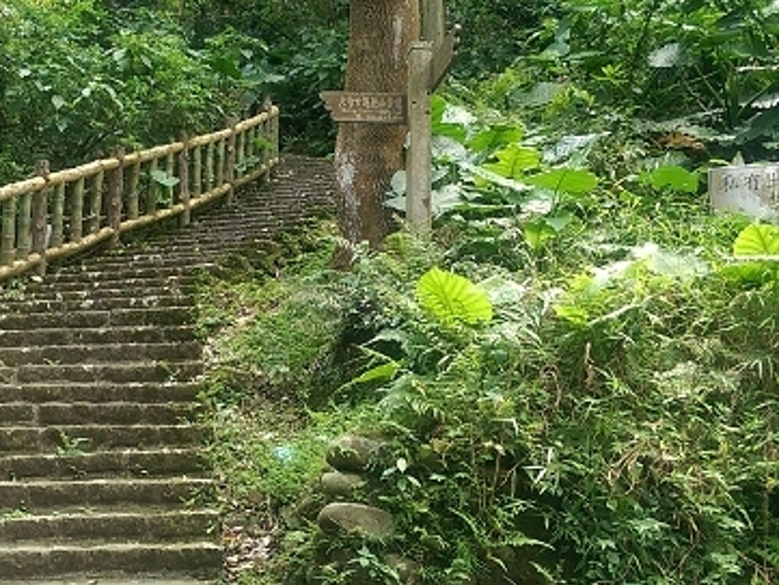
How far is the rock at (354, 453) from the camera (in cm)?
469.3
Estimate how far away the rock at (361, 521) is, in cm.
444.1
